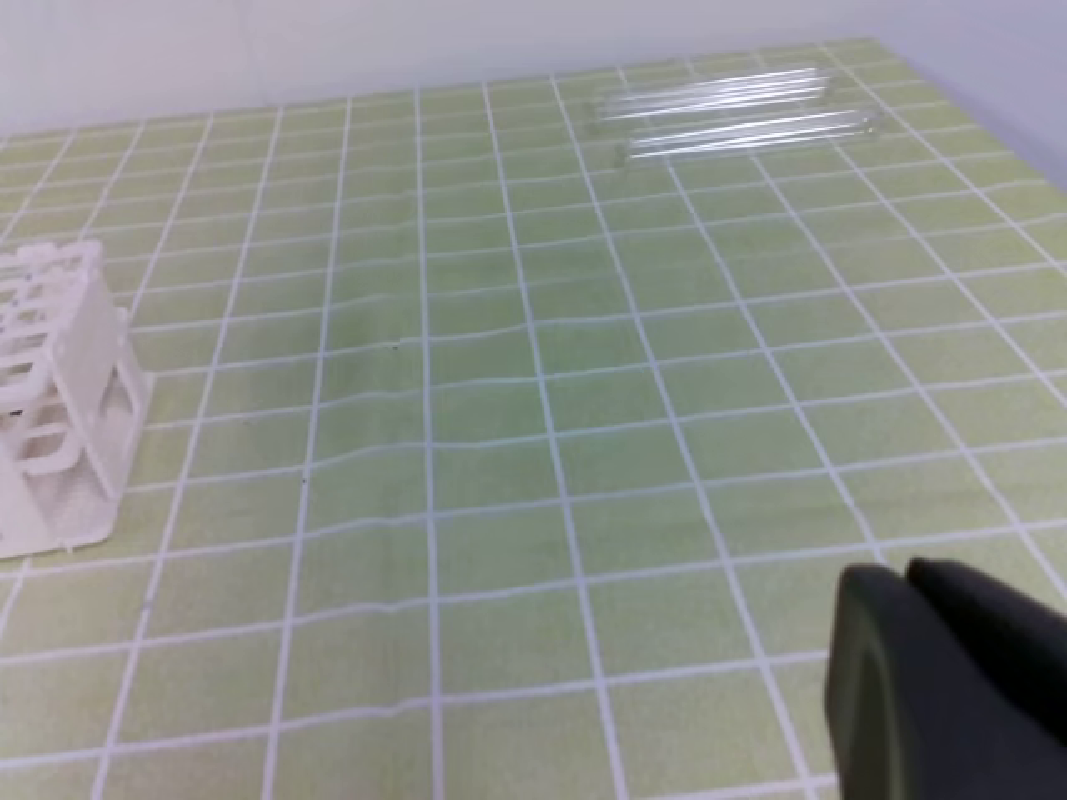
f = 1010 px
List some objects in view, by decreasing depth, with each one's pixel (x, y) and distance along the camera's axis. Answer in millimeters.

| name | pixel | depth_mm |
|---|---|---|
| clear glass tube | [799, 84] | 672 |
| clear glass tube | [852, 122] | 612 |

